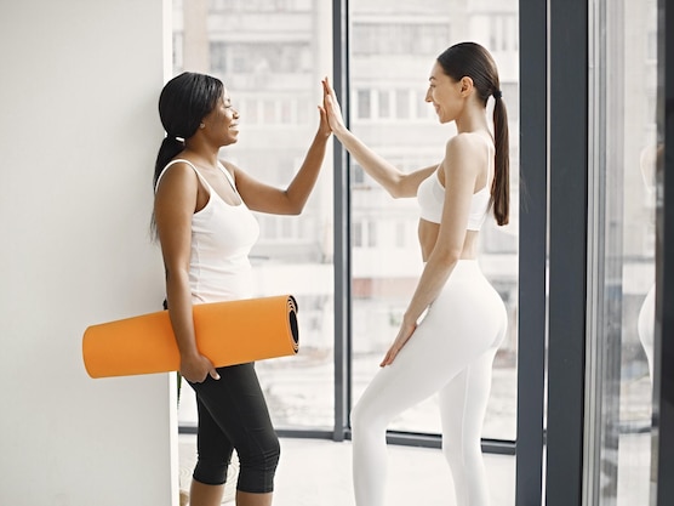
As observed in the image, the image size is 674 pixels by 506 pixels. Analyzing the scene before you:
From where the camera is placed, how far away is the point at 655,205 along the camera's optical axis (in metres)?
1.67

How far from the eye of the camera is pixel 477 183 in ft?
7.86

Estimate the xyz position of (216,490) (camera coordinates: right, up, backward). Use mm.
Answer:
(-345, -680, -2409)

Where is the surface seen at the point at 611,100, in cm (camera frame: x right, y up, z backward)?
(68, 38, -210)

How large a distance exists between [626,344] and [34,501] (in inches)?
69.9

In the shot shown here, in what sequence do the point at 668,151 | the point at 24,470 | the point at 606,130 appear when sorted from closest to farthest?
the point at 668,151 → the point at 606,130 → the point at 24,470

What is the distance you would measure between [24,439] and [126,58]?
3.87ft

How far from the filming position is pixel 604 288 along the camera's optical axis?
217 centimetres

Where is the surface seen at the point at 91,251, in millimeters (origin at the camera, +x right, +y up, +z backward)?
(-724, 4, -2481)

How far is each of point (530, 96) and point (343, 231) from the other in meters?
1.46

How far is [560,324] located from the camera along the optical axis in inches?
92.0

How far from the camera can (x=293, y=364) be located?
395 centimetres

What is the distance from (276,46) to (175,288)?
6.20ft

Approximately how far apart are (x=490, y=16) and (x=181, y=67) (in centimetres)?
141

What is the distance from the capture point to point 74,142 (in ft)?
8.09

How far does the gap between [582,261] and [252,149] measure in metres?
1.93

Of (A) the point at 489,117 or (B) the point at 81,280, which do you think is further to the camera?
(A) the point at 489,117

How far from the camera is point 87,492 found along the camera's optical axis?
2537mm

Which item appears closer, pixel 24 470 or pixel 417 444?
pixel 24 470

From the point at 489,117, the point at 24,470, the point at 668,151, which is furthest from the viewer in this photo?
the point at 489,117

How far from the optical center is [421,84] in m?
3.69

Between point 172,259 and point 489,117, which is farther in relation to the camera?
point 489,117

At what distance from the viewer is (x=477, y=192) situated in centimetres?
240
